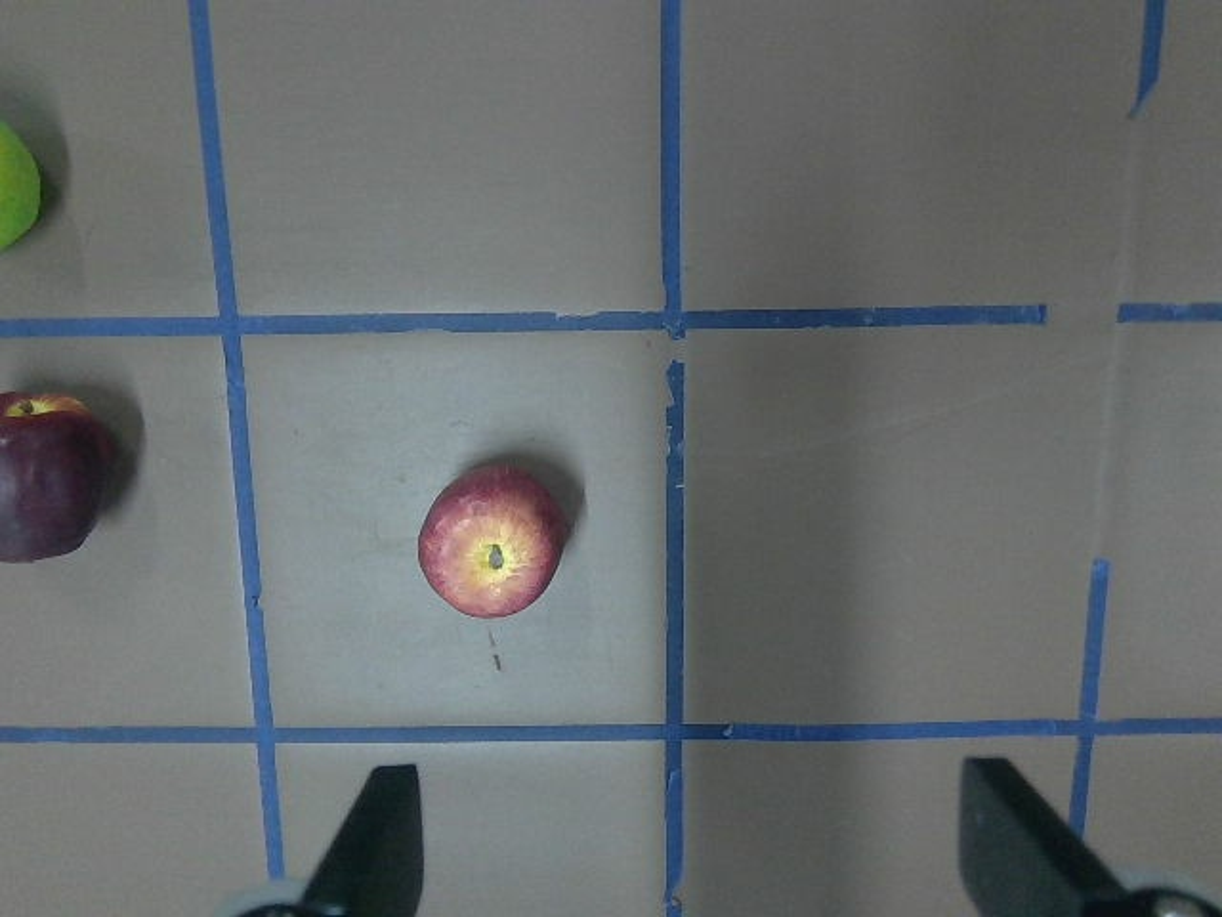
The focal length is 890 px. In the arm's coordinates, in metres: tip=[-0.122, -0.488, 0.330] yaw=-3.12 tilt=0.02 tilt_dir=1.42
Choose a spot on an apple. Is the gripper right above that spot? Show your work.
Apple: at (493, 530)
Going straight down, the gripper lands at: (645, 484)
Offset right in the image: about -0.075 m
Offset up in the image: about -0.010 m
Image right, in the arm's axes = (cos(yaw), sin(yaw)) = (cos(-3.12), sin(-3.12)) = (-1.000, -0.022)
Image up, in the arm's axes = (-sin(yaw), cos(yaw)) = (0.022, -1.000)
Move = offset right * image right + offset up * image up = -0.075 * (-1.000, -0.022) + (-0.010) * (0.022, -1.000) = (0.075, 0.012) m
New position = tip + move = (-0.122, -0.488) + (0.075, 0.012) = (-0.047, -0.476) m
Distance to move = sqrt(0.075^2 + 0.012^2) = 0.076 m
Lined up (within 0.02 m)? 0.076 >= 0.02, so no
